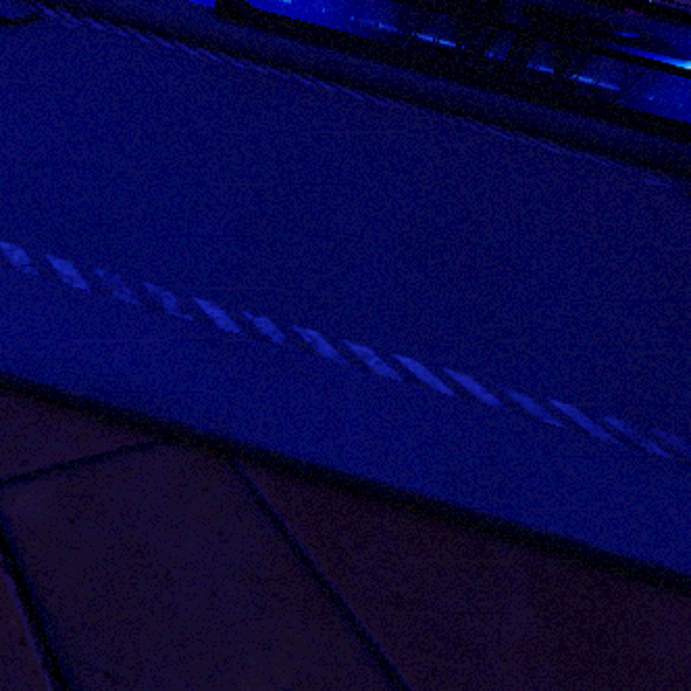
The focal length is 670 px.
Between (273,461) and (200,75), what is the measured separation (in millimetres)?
3176

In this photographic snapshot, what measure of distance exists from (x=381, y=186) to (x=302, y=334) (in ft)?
4.49

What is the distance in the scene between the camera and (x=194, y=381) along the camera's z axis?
1.37m

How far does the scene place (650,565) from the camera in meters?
1.28

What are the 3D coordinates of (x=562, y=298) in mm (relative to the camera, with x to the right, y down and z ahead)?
(766, -147, 2558)

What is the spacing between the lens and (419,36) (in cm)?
1649

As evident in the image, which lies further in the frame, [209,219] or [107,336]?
[209,219]

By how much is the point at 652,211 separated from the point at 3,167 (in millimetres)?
3097

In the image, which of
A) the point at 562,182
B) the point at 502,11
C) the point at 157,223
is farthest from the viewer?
the point at 502,11

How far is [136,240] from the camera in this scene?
212 cm

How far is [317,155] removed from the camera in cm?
323

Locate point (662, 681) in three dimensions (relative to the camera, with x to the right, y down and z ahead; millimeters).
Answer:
(517, 559, 1098)

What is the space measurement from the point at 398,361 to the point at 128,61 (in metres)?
2.78

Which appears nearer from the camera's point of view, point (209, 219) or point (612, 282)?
point (209, 219)

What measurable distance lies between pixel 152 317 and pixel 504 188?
239 cm

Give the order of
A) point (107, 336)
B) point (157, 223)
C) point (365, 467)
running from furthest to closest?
point (157, 223)
point (107, 336)
point (365, 467)

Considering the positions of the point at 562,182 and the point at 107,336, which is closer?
the point at 107,336

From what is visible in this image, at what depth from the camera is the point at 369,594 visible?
1.08 meters

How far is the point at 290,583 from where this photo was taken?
1052 mm

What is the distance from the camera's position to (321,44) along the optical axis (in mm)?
4546

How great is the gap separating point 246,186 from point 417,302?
36.2 inches

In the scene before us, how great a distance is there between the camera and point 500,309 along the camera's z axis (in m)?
2.36

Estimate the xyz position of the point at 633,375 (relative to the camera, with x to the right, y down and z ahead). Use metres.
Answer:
(0.88, 0.11, 2.20)
